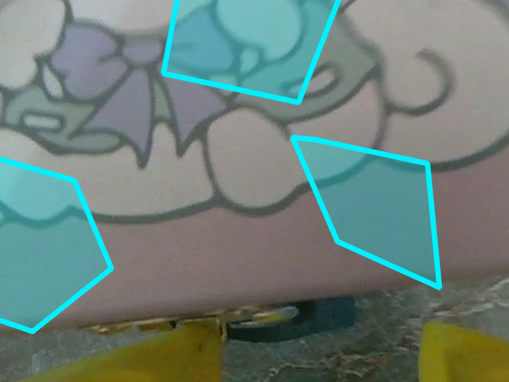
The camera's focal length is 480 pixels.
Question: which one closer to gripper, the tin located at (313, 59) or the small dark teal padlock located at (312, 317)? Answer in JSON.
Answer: {"estimate": "small dark teal padlock"}

